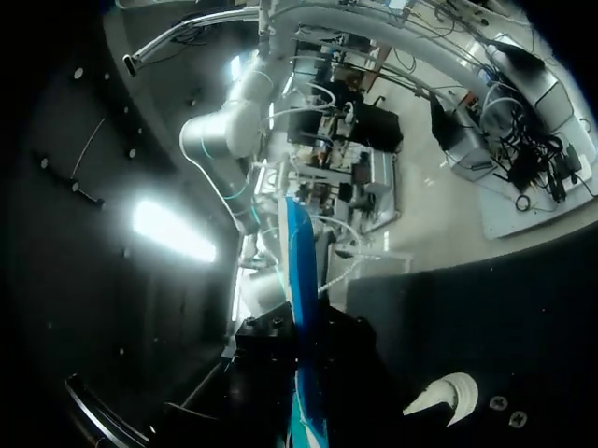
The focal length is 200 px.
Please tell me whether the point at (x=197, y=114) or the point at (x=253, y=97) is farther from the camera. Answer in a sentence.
Ranking the point at (x=197, y=114) and the point at (x=253, y=97) by depth, the farther comes out as the point at (x=197, y=114).
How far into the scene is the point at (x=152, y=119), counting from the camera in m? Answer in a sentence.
The depth of the point at (x=152, y=119) is 1.58 meters.
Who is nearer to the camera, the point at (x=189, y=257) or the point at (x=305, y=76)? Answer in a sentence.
Of the point at (x=189, y=257) and the point at (x=305, y=76), the shallower in depth is the point at (x=189, y=257).
